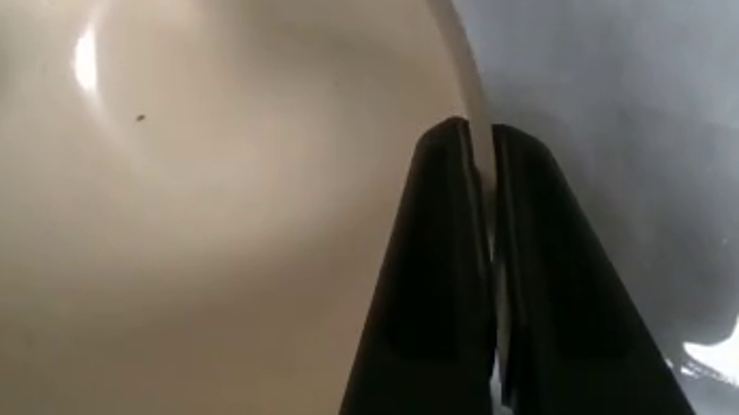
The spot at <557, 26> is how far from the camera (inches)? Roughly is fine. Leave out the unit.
25
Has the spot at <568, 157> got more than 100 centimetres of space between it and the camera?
Nope
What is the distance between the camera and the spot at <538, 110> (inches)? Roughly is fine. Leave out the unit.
26
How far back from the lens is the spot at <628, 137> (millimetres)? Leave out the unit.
649
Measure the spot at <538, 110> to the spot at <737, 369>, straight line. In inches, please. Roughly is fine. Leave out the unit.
13
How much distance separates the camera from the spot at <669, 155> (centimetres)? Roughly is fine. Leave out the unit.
64
